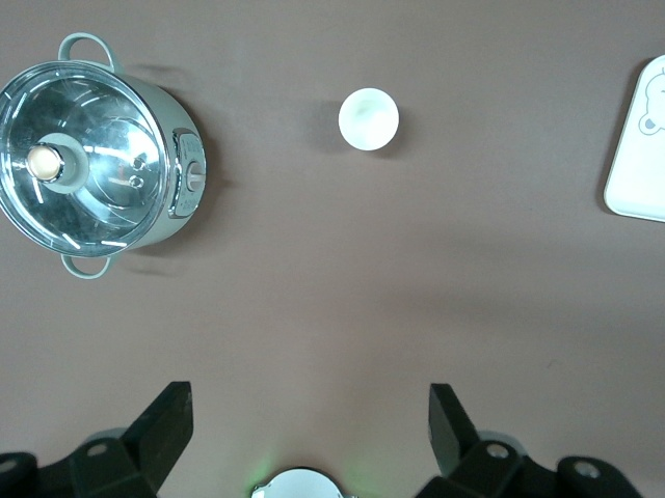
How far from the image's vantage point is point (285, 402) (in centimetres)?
69.8

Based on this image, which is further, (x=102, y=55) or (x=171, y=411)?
(x=102, y=55)

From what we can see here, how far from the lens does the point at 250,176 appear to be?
0.627m

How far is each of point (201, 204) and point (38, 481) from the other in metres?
0.573

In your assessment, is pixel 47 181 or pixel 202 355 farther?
pixel 202 355

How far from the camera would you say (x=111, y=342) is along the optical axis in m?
0.700

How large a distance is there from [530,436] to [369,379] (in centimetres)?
29.1

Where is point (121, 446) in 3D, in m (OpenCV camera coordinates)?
(-0.060, 0.054, 0.112)

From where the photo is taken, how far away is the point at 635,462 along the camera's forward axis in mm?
673

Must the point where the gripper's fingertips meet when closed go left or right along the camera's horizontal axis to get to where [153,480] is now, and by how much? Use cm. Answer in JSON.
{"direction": "left", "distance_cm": 4.4}

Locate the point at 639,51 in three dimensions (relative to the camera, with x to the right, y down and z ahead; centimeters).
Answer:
(42.0, -28.0, 55.3)

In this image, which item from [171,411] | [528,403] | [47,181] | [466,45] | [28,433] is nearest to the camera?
[171,411]

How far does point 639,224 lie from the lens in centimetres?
59.8

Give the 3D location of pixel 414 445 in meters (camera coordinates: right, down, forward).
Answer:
(0.136, 0.335, 0.697)

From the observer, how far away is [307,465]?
2.362 feet

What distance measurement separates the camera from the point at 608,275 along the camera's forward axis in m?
0.616

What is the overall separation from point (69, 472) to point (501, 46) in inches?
25.74

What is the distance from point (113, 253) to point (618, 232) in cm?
72.4

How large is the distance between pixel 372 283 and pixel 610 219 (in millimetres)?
371

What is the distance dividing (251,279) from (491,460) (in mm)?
584

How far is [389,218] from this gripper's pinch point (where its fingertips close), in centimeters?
48.3

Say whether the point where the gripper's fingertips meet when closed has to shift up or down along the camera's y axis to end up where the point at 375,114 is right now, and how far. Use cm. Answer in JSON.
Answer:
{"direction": "up", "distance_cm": 24.5}

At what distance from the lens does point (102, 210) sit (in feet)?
1.818

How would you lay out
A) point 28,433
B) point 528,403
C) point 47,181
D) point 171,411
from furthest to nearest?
1. point 28,433
2. point 528,403
3. point 47,181
4. point 171,411

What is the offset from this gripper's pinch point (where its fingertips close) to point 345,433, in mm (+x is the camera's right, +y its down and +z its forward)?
(27, 252, 537)

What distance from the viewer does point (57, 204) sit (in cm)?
54.4
